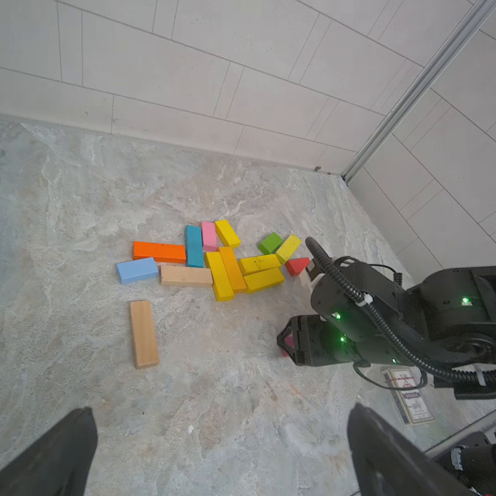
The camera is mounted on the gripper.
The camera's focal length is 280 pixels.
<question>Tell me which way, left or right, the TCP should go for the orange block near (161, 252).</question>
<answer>left</answer>
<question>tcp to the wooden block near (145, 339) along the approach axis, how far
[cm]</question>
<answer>22 centimeters</answer>
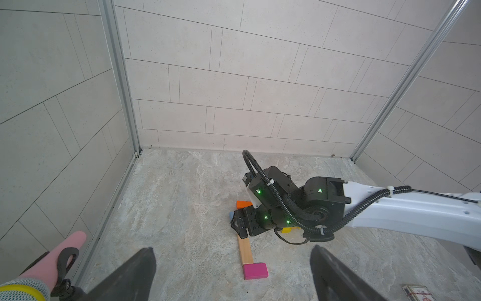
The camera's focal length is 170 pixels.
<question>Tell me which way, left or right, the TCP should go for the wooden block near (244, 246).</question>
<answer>right</answer>
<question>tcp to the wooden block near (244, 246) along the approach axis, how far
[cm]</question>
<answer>24 centimeters</answer>
